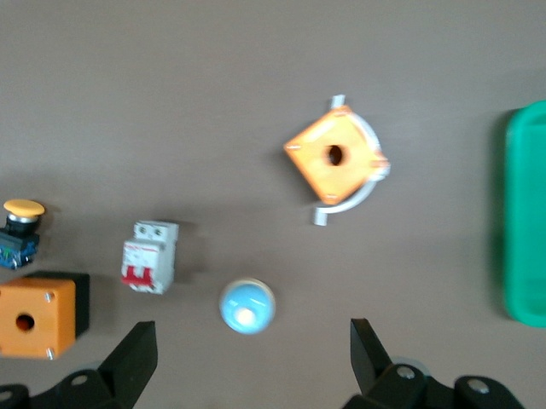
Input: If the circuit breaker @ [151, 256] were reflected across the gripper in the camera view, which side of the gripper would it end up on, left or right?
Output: right
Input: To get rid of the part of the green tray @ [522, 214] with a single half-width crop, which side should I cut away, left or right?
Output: right
